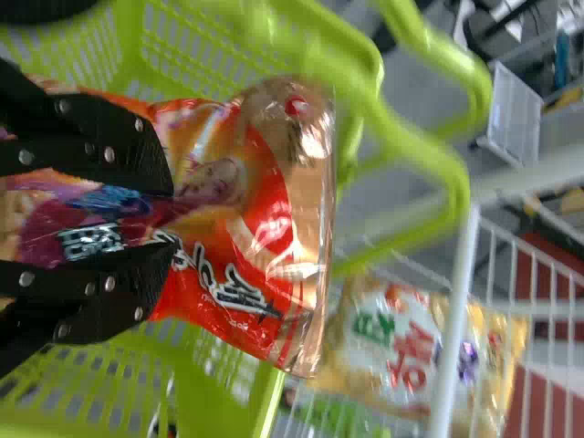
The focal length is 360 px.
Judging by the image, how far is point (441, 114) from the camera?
1.710 m

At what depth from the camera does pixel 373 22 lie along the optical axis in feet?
5.002

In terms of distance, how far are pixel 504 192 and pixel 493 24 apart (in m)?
2.171

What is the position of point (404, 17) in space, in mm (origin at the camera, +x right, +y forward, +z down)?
(58, 191, -107)

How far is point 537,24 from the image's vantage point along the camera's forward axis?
2.164m

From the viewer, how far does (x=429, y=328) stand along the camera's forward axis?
0.456 metres

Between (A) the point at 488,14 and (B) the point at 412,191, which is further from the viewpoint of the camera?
(A) the point at 488,14

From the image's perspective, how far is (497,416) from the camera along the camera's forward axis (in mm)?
405

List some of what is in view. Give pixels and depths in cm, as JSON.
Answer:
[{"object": "yellow snack bag", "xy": [411, 350], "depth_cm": 44.4}]

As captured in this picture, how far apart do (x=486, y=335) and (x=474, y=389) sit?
0.070 metres

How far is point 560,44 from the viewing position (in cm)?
200.5

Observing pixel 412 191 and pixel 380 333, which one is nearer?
pixel 380 333

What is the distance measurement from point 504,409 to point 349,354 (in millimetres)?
184

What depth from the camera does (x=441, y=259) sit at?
5.081ft

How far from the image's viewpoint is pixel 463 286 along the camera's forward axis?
0.806ft

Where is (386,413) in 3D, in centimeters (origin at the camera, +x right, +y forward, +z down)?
(11.4, 44.9, 24.9)

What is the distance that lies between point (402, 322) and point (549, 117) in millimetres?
1884

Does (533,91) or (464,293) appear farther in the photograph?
(533,91)
